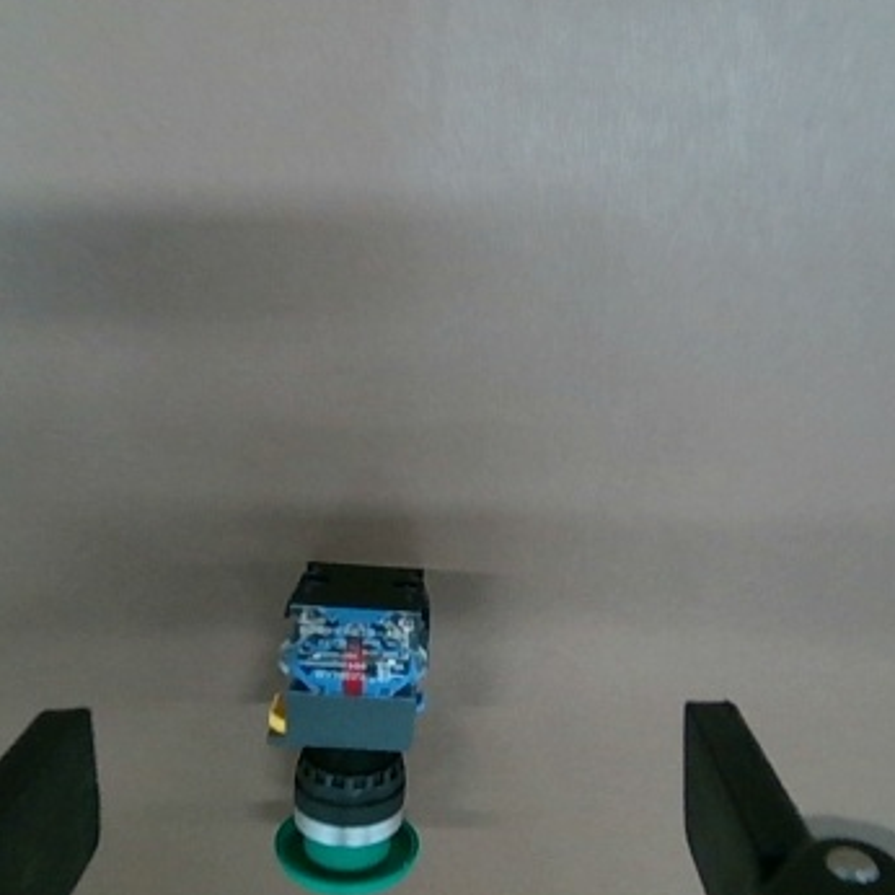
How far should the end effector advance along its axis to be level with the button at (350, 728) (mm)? 71
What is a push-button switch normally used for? Controlling an electrical circuit
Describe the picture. A push-button switch with a green mushroom head and a blue and black body lies on a plain greyish surface, between two black gripper fingers.
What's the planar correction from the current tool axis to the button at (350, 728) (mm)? left: 14 and down: 37
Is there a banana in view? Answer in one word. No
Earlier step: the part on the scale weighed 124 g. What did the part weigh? 124 g
